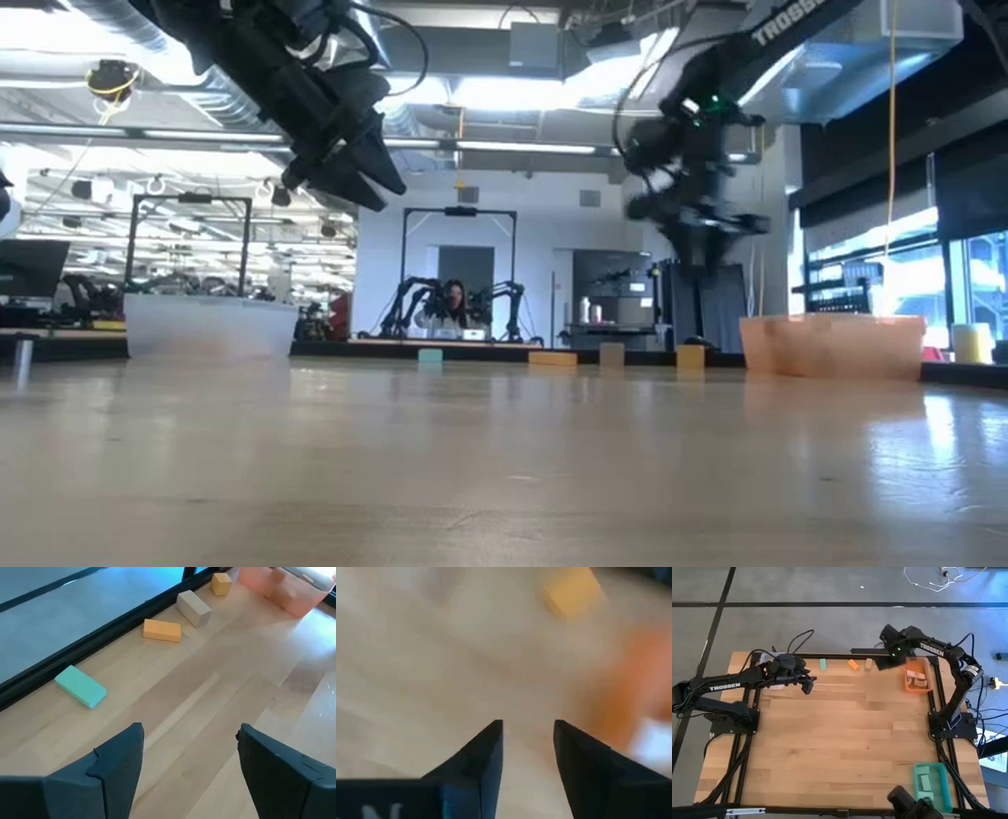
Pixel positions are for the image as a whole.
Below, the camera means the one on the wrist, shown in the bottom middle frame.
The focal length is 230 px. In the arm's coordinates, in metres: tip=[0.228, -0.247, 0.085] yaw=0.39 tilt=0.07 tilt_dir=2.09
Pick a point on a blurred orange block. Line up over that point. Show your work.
Blurred orange block: pixel (573, 595)
Where the gripper would land: (524, 683)
Offset right in the image ≈ 0.037 m
Offset up in the image ≈ 0.071 m
Image right, in the arm's axes = (cos(yaw), sin(yaw)) = (cos(0.39), sin(0.39)) = (0.925, 0.380)
Image up, in the arm's axes = (-sin(yaw), cos(yaw)) = (-0.380, 0.925)
Move = offset right × image right + offset up × image up = 0.037 × (0.925, 0.380) + 0.071 × (-0.380, 0.925) = (0.007, 0.080) m
Target = tip + move = (0.228, -0.247) + (0.007, 0.080) = (0.235, -0.167) m
Length of the move = √(0.007² + 0.080²) = 0.080 m
Lined up to begin with (within 0.02 m)? 0.080 ≥ 0.02, so no
